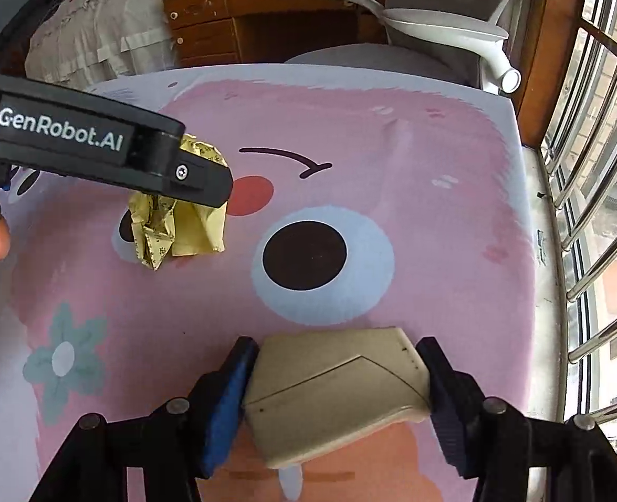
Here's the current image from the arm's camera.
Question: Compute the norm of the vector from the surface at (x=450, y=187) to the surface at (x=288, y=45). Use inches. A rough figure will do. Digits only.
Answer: 49

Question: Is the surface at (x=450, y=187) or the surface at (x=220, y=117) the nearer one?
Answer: surface at (x=450, y=187)

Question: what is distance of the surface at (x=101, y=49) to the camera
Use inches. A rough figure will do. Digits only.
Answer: 48

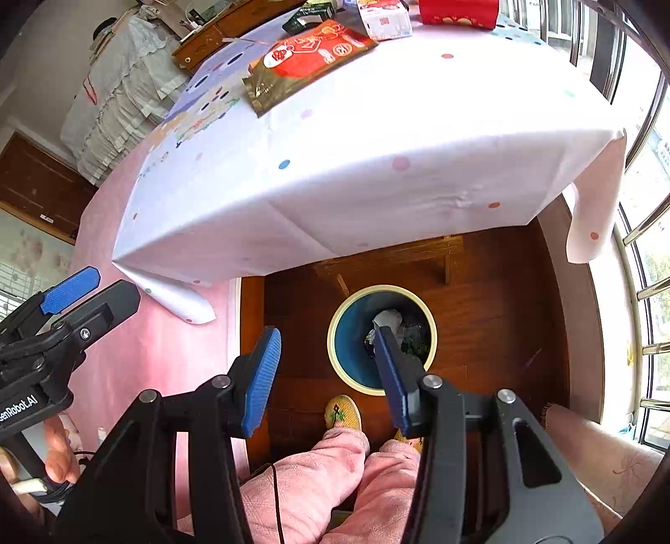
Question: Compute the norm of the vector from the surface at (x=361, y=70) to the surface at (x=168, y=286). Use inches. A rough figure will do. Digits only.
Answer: 18

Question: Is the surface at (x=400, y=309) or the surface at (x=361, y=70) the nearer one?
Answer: surface at (x=361, y=70)

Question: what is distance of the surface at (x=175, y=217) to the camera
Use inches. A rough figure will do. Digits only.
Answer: 10

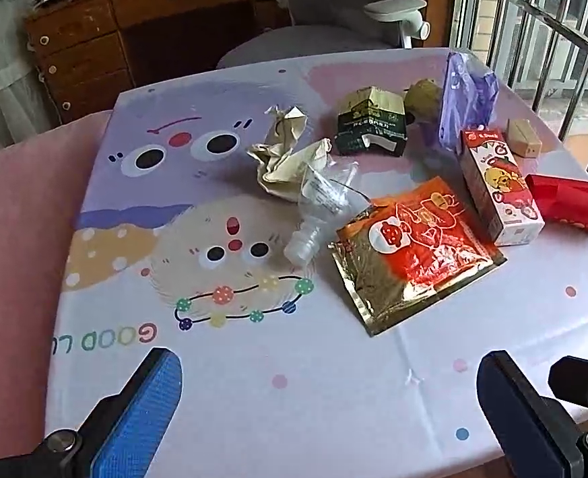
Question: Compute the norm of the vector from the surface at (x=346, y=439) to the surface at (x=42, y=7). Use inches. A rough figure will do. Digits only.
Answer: 71

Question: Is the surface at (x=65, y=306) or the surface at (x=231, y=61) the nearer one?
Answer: surface at (x=65, y=306)

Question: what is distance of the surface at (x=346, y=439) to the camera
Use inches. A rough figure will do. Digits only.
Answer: 12

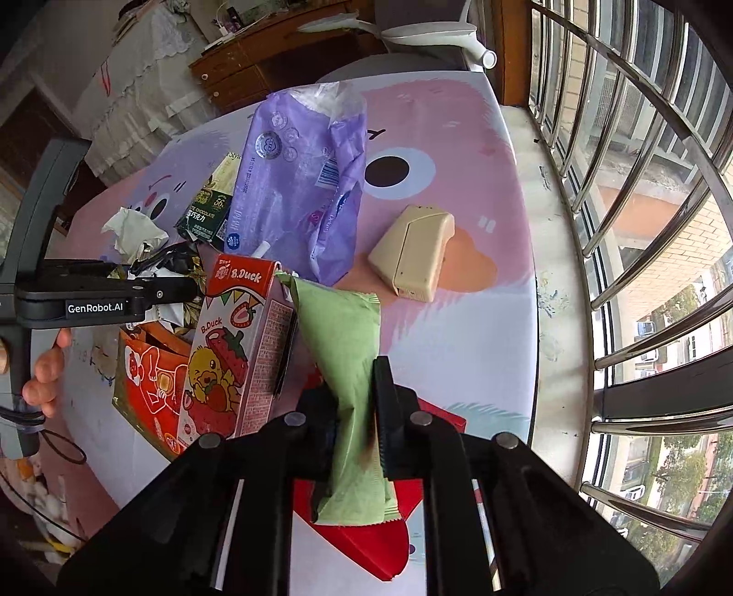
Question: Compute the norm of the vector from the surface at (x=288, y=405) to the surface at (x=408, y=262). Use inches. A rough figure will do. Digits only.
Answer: 5

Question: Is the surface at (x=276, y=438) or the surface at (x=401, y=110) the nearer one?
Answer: surface at (x=276, y=438)

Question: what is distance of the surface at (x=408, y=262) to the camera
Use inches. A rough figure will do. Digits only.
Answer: 7

